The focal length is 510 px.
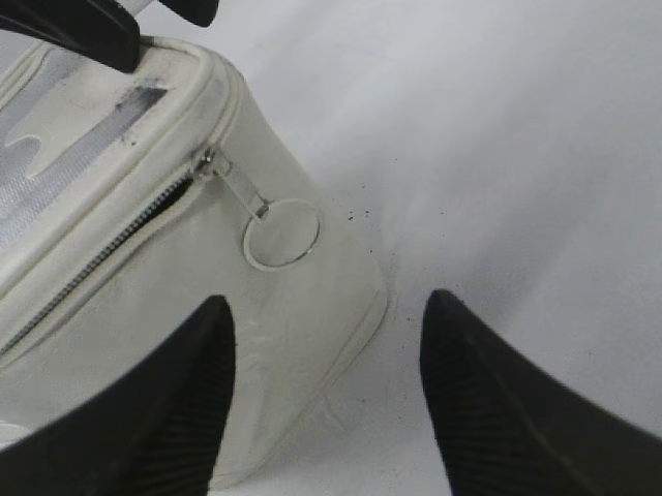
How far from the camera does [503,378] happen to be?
8.1 centimetres

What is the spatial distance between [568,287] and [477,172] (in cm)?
7.6

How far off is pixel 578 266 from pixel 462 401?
153mm

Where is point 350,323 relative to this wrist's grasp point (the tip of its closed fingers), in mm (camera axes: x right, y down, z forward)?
(9, 19, 116)

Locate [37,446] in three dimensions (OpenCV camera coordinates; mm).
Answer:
(-38, 28, 65)

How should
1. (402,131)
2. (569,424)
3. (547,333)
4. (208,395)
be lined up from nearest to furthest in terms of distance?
(569,424) → (208,395) → (547,333) → (402,131)

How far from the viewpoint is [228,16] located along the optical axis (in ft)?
1.630

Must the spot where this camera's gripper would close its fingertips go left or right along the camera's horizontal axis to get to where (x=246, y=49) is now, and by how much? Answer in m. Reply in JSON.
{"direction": "left", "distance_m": 0.075}

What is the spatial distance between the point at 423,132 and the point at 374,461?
0.177m

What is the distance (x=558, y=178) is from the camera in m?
0.242

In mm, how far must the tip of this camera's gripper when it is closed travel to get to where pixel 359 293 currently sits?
117

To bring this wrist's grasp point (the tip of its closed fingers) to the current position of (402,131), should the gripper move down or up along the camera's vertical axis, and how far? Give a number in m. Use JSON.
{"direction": "up", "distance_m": 0.084}

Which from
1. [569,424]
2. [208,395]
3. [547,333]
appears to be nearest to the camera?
[569,424]

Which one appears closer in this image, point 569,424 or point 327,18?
point 569,424

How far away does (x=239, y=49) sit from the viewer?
17.85 inches

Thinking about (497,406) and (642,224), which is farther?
(642,224)

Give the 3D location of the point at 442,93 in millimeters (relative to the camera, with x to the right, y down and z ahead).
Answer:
(65, -82, 306)

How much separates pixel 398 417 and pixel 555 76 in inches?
7.69

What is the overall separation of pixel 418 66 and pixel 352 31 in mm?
84

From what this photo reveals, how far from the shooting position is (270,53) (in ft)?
1.398

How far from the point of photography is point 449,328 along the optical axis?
0.325 feet

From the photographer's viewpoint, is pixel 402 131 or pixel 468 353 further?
pixel 402 131

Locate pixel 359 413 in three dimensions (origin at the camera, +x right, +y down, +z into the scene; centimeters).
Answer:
(1.2, 8.3, 22.8)

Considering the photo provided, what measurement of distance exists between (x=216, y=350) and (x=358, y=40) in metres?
0.321

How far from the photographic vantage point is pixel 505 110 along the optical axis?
0.276m

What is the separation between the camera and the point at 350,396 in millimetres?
233

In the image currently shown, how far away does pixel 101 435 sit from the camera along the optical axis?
0.222ft
